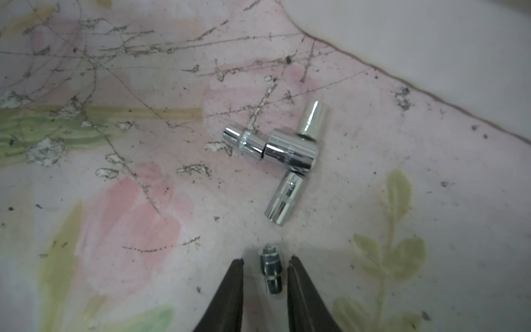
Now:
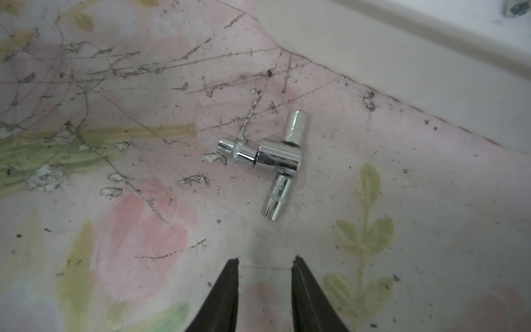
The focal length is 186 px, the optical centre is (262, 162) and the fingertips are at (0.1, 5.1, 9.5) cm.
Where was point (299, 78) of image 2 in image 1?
[322, 67]
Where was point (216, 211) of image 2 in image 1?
[215, 207]
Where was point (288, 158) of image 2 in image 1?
[301, 154]
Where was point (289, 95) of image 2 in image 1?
[309, 85]
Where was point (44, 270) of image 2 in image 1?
[29, 248]
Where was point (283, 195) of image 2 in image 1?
[292, 196]
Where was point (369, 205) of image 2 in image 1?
[395, 220]
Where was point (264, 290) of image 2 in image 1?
[261, 307]
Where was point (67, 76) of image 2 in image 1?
[80, 51]
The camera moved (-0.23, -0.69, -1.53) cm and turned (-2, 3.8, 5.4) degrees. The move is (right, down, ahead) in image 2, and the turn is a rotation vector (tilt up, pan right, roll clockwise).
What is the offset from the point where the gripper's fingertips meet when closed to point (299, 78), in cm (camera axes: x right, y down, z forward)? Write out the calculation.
Match in image 1: (322, 67)
Lens distortion: small
Corrected for the turn = (322, 67) rotated by (2, -3.8, -5.4) degrees = (300, 56)
Shift in y = 56 − 78 = -22 px
Pixels from centre = 56 − 162 = -106 px
Depth = (focal length × move down − pixels from centre × move ahead) ÷ shift = (186 × (-0.69) − (-106) × (-1.53)) ÷ (-22) = (-128.34 − 162.18) ÷ (-22) = -290.52 ÷ (-22) = 13.2 cm
Right of the camera ≈ 2.7 cm
Down from the camera ≈ -5.6 cm
Offset = (right, down, depth) − fingertips = (2.7, -5.6, 13.2) − (0.1, 5.1, 9.5) = (2.6, -10.7, 3.7) cm
Would the fingertips close on that exact spot? no
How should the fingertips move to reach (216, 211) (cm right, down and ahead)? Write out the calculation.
Match in image 1: (215, 207)
Lens distortion: small
Corrected for the turn = (215, 207) rotated by (2, -3.8, -5.4) degrees = (206, 206)
Shift in x = 206 − 216 = -10 px
Pixels from centre = 206 − 262 = -56 px
Depth = (focal length × move right − pixels from centre × move ahead) ÷ shift = (186 × (-0.23) − (-56) × (-1.53)) ÷ (-10) = (-42.78 − 85.68) ÷ (-10) = -128.46 ÷ (-10) = 12.8 cm
Right of the camera ≈ -3.1 cm
Down from the camera ≈ 3.1 cm
Offset = (right, down, depth) − fingertips = (-3.1, 3.1, 12.8) − (0.1, 5.1, 9.5) = (-3.2, -2.0, 3.3) cm
Would the fingertips close on that exact spot? no
